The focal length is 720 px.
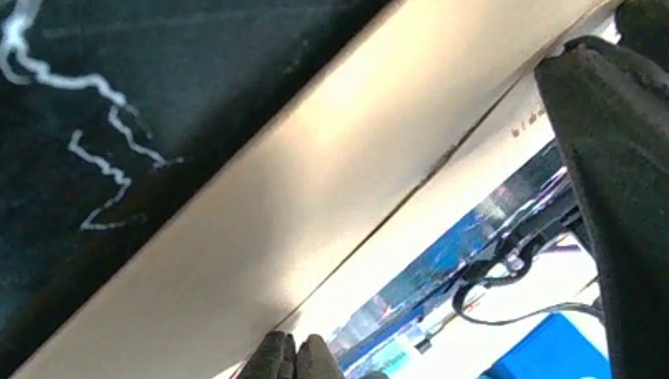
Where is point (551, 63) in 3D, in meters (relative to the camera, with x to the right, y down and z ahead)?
(0.030, -0.017, 0.103)

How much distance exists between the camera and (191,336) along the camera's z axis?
3.77 inches

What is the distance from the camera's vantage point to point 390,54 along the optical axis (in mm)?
64

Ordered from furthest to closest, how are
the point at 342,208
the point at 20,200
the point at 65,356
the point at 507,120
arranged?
the point at 507,120 → the point at 342,208 → the point at 65,356 → the point at 20,200

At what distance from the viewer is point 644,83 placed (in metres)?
0.10

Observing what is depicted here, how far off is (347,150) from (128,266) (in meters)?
0.03

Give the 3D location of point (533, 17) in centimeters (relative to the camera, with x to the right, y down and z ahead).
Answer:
(2.3, -1.9, 8.4)

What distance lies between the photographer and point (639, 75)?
3.88 inches

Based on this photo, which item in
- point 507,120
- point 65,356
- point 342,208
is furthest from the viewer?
point 507,120

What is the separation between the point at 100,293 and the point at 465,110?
0.06 meters

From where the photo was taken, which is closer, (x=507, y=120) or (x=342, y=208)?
(x=342, y=208)

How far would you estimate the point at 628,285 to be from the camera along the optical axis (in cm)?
10.7

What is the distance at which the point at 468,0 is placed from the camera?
0.220 ft

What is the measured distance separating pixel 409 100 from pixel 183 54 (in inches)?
1.42

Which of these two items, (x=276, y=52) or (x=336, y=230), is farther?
(x=336, y=230)

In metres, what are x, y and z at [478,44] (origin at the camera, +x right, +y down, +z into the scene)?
(0.015, -0.015, 0.078)

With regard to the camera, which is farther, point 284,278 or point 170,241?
point 284,278

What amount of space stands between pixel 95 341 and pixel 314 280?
1.97 inches

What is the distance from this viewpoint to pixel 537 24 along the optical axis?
88 millimetres

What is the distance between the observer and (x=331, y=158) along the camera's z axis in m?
0.07

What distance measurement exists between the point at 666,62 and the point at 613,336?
4.1cm

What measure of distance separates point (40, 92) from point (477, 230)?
277 millimetres

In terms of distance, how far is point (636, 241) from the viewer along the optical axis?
102 millimetres
